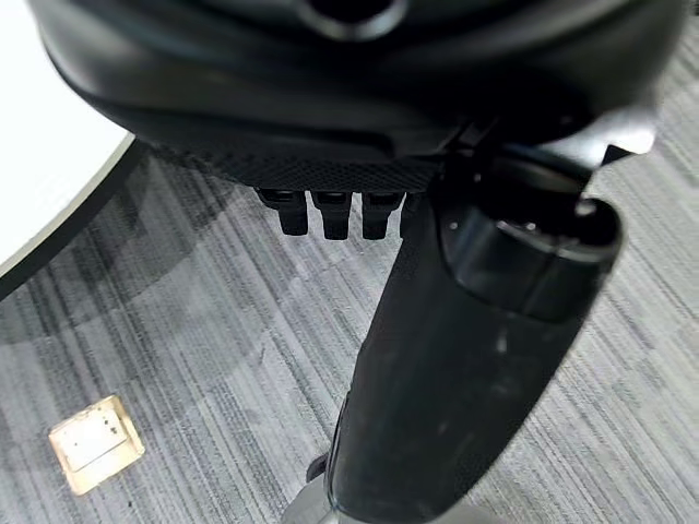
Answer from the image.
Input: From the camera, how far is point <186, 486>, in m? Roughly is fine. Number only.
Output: 0.54
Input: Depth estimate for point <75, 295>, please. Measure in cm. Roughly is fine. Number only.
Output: 61
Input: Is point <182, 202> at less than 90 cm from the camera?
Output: Yes
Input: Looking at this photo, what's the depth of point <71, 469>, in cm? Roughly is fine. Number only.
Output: 53
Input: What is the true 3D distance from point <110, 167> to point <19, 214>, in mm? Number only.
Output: 83
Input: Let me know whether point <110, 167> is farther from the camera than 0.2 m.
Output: Yes
